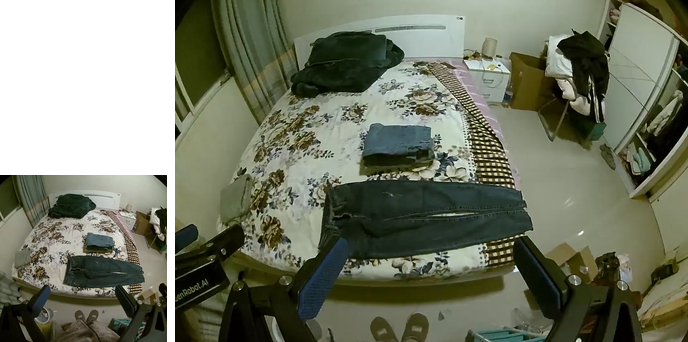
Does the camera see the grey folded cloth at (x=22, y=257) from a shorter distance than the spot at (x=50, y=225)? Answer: Yes.
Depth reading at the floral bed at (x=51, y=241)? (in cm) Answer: 100.3 centimetres.
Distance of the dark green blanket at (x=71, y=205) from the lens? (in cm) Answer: 128.3 centimetres.
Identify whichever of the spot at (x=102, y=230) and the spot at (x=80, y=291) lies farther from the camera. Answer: The spot at (x=102, y=230).
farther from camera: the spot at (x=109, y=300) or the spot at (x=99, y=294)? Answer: The spot at (x=109, y=300).
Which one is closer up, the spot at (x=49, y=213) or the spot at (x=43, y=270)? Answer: The spot at (x=43, y=270).
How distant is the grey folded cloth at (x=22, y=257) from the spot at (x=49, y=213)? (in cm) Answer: 110.4 centimetres.
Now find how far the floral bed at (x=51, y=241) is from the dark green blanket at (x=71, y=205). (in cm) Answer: 87.9 centimetres.
